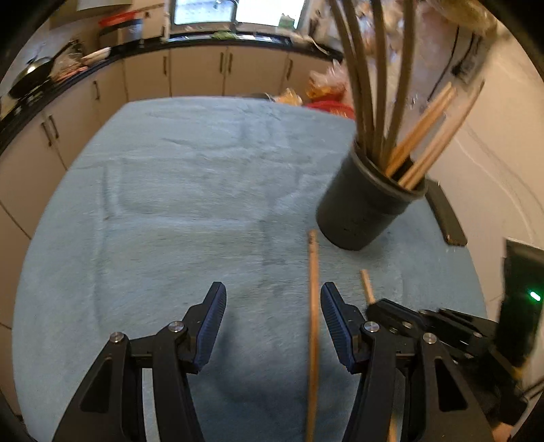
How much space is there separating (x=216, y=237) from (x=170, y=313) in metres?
0.080

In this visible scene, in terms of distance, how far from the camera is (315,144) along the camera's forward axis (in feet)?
1.026

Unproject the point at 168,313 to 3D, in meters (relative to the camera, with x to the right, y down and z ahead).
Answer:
(-0.082, 0.063, 0.142)

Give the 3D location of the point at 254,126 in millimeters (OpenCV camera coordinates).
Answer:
(-28, -175, 309)

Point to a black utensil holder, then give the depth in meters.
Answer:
[366, 200], 0.155 meters

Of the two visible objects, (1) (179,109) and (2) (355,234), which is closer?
(2) (355,234)

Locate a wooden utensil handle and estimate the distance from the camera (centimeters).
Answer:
[312,313], 16.5 centimeters

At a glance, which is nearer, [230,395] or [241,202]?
[230,395]

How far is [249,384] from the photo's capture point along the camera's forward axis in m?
0.126

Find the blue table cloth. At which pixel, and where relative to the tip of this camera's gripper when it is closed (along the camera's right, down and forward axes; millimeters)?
[190, 190], offset (-88, -82, 82)

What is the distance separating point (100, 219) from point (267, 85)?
1.307m

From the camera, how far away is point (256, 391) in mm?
123

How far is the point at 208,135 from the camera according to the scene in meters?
0.274

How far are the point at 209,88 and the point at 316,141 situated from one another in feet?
3.861

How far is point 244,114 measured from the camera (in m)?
0.327

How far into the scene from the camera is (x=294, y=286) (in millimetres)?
177

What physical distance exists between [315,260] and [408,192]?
10.3 cm

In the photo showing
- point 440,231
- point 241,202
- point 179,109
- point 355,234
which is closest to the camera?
point 355,234

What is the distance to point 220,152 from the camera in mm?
256

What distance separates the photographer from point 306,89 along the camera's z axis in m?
1.103
